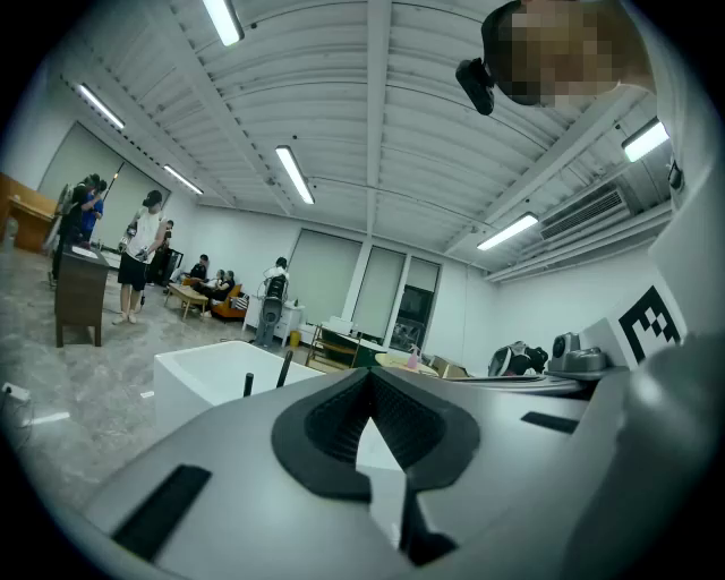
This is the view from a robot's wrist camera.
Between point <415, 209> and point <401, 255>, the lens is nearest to point <415, 209>.
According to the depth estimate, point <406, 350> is three hundred fifty-two centimetres from the camera.
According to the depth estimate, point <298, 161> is two hundred five centimetres from the camera.
